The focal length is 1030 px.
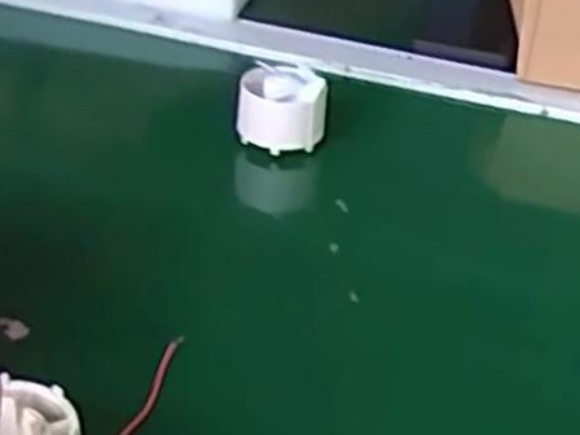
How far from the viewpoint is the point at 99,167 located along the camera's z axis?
1.085 meters

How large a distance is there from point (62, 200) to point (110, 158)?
2.76 inches

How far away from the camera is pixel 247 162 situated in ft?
2.056

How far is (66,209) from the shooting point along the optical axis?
3.613 feet

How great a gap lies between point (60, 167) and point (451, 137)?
18.90 inches

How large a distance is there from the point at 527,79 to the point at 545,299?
19.1 centimetres

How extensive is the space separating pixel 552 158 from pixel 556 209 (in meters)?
0.042

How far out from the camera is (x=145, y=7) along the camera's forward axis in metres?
0.754

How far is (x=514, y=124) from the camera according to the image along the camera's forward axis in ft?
2.530

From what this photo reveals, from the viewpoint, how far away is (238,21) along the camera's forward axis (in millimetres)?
785

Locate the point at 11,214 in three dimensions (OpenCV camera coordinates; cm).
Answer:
(-30.6, -0.4, 113.1)

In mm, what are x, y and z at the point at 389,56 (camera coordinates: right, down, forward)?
(73, -118, 753)

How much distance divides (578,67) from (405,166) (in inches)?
5.58

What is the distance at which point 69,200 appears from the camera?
1093 mm

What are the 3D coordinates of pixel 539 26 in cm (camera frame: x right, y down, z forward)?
(17.2, -13.2, 70.8)

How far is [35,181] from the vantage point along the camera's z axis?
1099 millimetres

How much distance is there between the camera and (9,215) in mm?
1132
